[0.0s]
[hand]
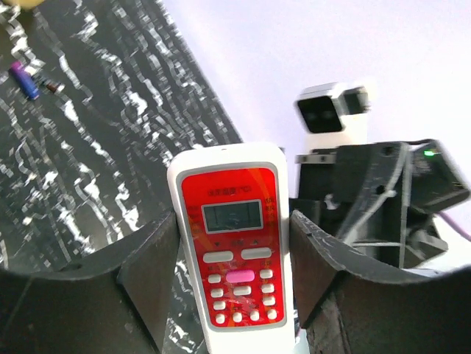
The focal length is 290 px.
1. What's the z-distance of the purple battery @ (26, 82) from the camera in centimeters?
approximately 33.1 cm
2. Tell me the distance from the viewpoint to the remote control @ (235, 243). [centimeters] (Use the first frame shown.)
approximately 13.7 cm
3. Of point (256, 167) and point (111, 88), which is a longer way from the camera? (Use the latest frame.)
point (111, 88)
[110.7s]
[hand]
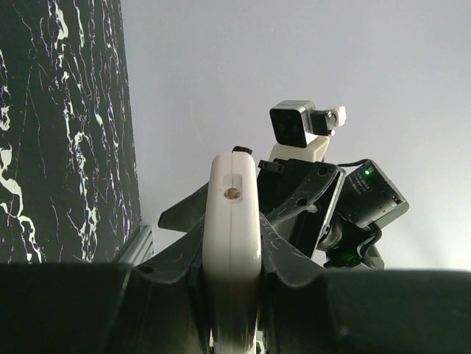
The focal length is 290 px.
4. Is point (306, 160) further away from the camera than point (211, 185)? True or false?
true
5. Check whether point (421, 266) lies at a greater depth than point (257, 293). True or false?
true
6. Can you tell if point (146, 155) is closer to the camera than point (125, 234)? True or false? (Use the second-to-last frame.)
false
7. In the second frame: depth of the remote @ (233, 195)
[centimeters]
approximately 9.2 cm
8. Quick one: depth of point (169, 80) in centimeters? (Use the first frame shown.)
approximately 57.4 cm
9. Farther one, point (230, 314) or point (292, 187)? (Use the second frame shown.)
point (292, 187)
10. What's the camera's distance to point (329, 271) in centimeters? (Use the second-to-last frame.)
approximately 8.1 cm
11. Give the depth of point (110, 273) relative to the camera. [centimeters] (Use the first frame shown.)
approximately 6.8 cm
